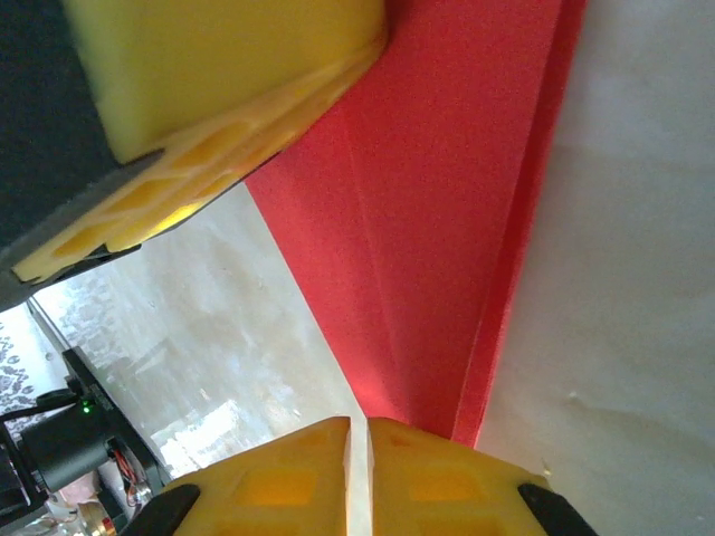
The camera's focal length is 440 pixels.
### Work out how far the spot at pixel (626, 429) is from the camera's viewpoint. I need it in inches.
2.6 inches

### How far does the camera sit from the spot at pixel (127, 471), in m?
0.397 meters

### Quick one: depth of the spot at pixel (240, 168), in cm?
7.8 centimeters

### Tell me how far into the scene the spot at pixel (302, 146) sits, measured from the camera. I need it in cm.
8.9 centimeters

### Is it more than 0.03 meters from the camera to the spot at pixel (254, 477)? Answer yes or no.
yes

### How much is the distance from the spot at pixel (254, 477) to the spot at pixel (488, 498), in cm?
3.6 centimeters

